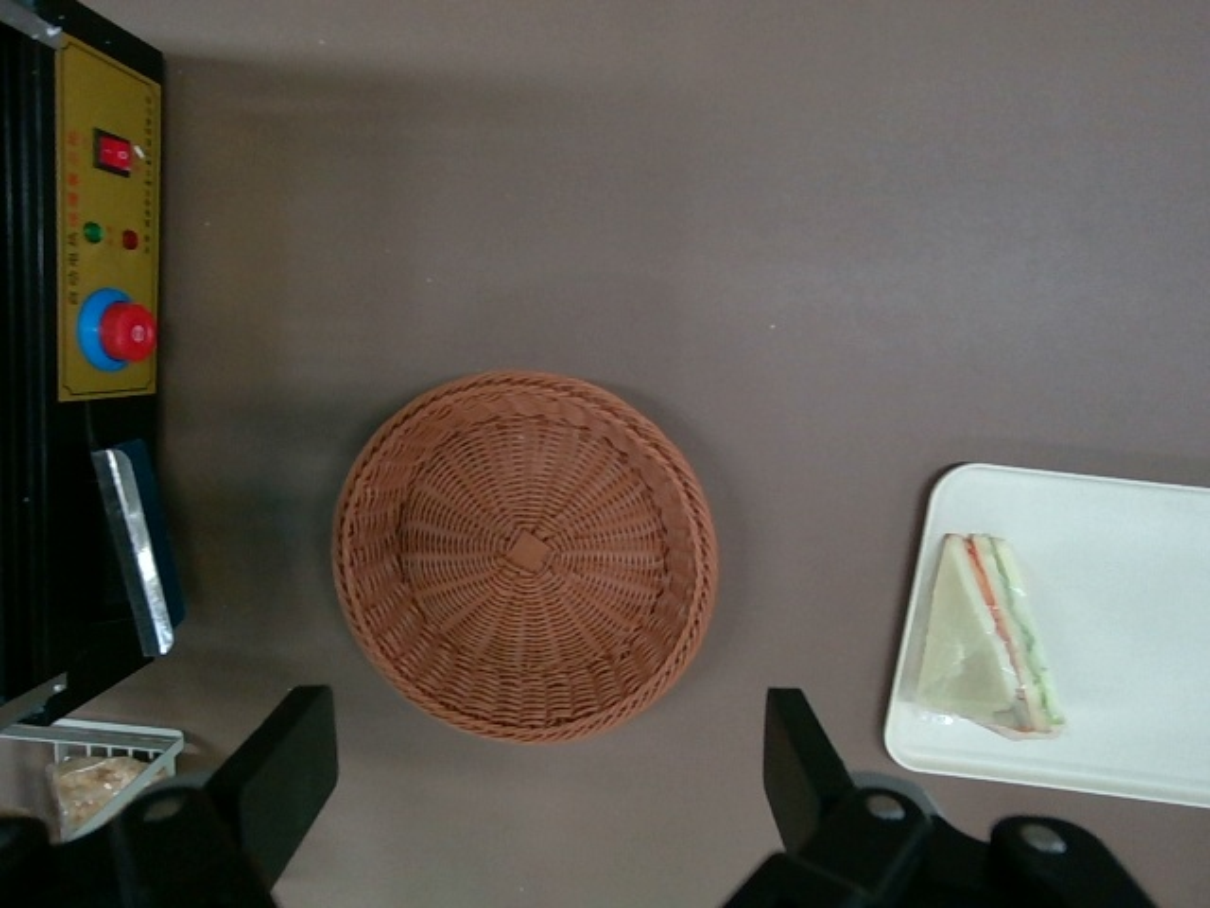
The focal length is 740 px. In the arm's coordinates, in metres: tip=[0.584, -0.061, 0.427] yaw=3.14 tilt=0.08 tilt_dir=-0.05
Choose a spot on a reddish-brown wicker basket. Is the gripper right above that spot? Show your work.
Reddish-brown wicker basket: at (526, 562)
Going straight down, the gripper lands at: (633, 449)
Error right in the picture: about -0.088 m
Error up in the picture: about -0.095 m
Picture right, in the arm's axes = (cos(yaw), sin(yaw)) = (cos(3.14), sin(3.14)) = (-1.000, 0.002)
Picture up, in the arm's axes = (-sin(yaw), cos(yaw)) = (-0.002, -1.000)
Move = error right * picture right + error up * picture up = -0.088 * (-1.000, 0.002) + (-0.095) * (-0.002, -1.000) = (0.088, 0.095) m
New position = tip + move = (0.584, -0.061) + (0.088, 0.095) = (0.672, 0.034) m
Length of the move = sqrt(0.088^2 + 0.095^2) = 0.129 m
Lined up (within 0.02 m)? 0.129 >= 0.02, so no
